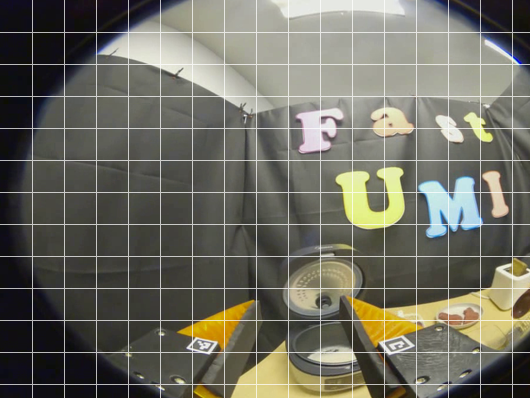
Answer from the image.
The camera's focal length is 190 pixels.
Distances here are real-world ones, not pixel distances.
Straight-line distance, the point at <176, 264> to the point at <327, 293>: 0.606 meters.
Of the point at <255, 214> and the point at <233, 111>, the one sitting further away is the point at <233, 111>.
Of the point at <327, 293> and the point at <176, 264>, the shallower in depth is the point at <327, 293>.
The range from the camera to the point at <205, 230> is 0.867 meters.
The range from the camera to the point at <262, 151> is 1.186 meters.
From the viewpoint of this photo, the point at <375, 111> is 0.944 meters away.
